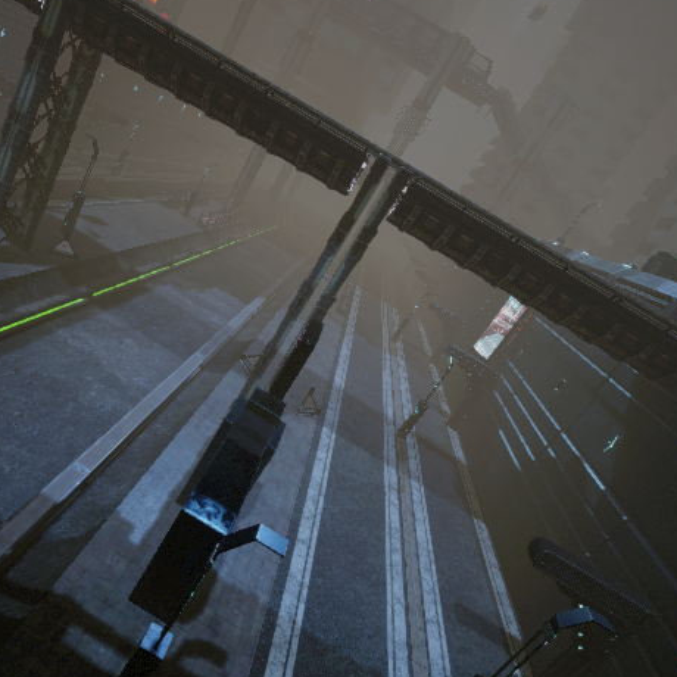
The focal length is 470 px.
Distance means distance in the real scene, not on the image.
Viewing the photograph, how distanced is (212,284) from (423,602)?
982 inches

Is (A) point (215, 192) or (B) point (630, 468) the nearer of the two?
(B) point (630, 468)

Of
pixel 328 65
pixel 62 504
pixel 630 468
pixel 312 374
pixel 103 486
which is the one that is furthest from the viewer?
pixel 328 65

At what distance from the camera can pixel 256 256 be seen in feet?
157

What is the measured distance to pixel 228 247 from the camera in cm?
4505

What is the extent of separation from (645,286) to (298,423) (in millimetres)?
17853

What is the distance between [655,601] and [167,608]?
13.7 metres

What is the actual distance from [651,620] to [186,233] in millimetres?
35779

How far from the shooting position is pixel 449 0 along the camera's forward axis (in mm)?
77229

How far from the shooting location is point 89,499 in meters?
13.9

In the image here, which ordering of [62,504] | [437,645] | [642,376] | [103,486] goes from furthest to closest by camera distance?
[642,376]
[437,645]
[103,486]
[62,504]

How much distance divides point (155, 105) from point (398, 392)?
42.2 m

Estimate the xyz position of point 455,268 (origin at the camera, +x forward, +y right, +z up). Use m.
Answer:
(58.94, 14.09, 8.81)

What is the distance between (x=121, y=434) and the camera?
15952 mm

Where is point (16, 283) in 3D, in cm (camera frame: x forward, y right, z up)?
(1952, -1427, 246)

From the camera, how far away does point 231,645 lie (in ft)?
39.2

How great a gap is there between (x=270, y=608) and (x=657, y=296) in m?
21.1

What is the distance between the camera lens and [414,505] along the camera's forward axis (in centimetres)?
2232

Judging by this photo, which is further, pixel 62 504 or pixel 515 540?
pixel 515 540

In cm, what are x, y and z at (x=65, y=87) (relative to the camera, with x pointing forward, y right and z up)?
(1892, -1197, 1100)

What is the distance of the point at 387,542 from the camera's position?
18911 mm

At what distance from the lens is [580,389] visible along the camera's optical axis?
2372 cm

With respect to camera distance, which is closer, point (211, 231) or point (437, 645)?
point (437, 645)
